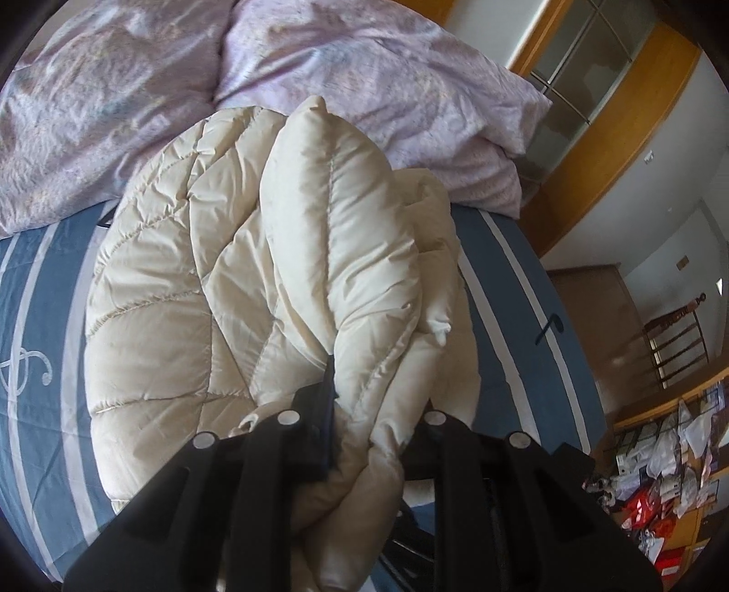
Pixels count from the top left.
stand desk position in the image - no stand desk visible
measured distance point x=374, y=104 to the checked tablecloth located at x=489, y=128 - not in this picture
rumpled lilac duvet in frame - yes
